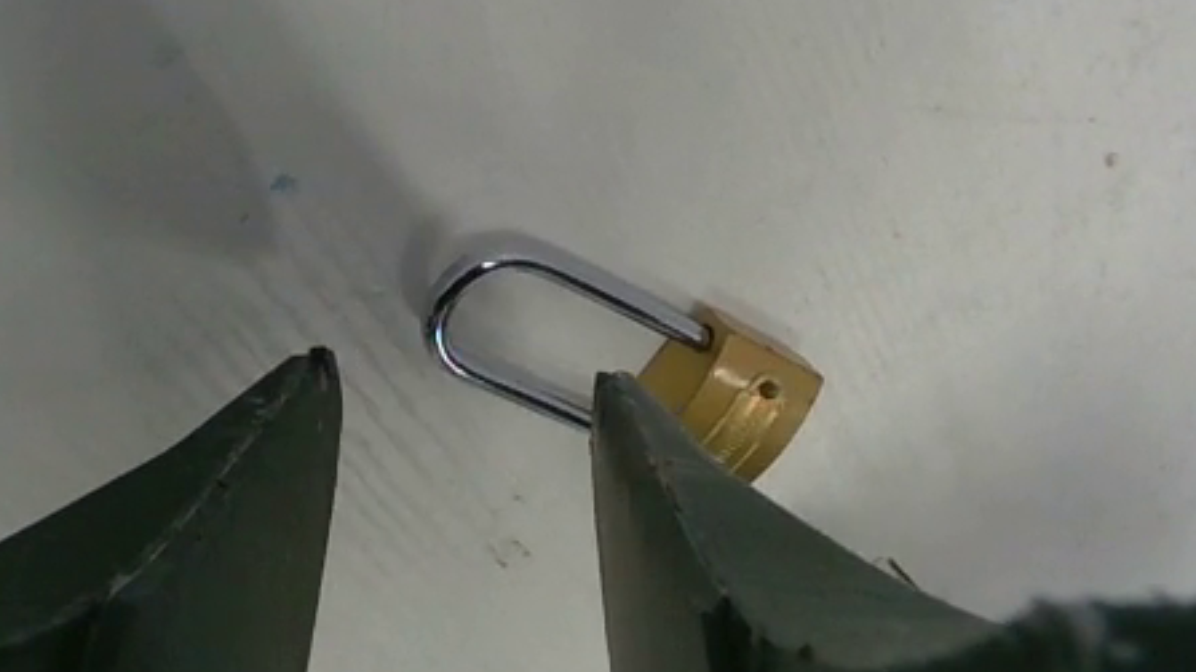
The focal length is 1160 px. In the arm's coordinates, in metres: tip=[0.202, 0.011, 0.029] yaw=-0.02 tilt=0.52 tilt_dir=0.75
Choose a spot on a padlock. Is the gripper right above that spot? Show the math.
Padlock: at (731, 392)
Spot straight below the gripper: (400, 289)
Offset right in the picture ≈ 0.056 m
Offset up in the picture ≈ -0.029 m
Picture right, in the arm's axes = (cos(yaw), sin(yaw)) = (cos(-0.02), sin(-0.02)) = (1.000, -0.020)
Picture up, in the arm's axes = (-sin(yaw), cos(yaw)) = (0.020, 1.000)
Move = offset right × picture right + offset up × picture up = 0.056 × (1.000, -0.020) + (-0.029) × (0.020, 1.000) = (0.055, -0.030) m
Target = tip + move = (0.202, 0.011) + (0.055, -0.030) = (0.257, -0.019) m
Length of the move = √(0.055² + (-0.030)²) = 0.063 m
Lined up (within 0.02 m)? 0.063 ≥ 0.02, so no
